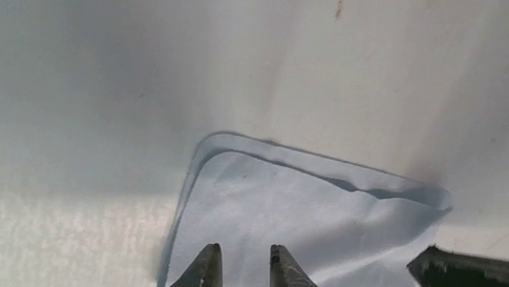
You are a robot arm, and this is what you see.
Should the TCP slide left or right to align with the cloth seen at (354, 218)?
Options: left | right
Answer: right
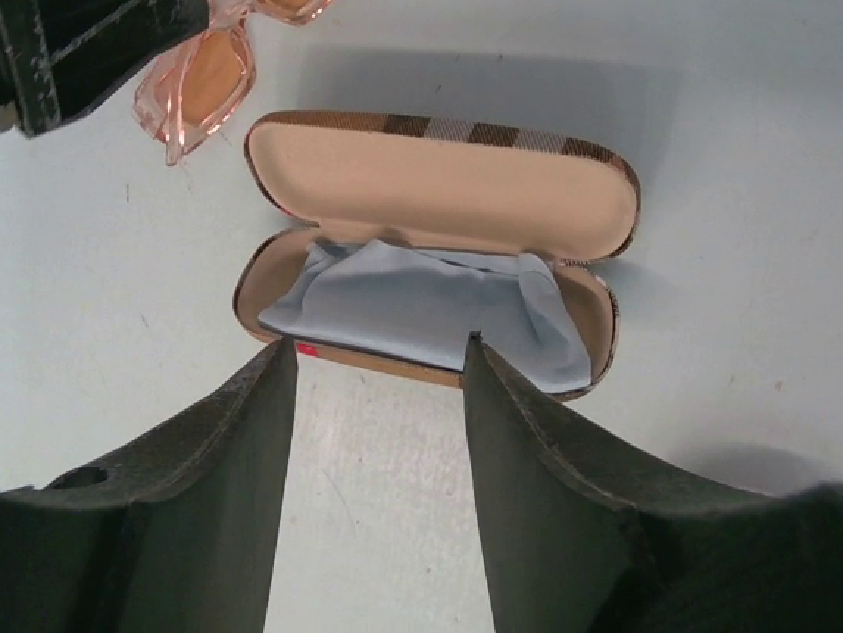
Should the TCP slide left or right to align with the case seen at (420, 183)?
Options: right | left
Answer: right
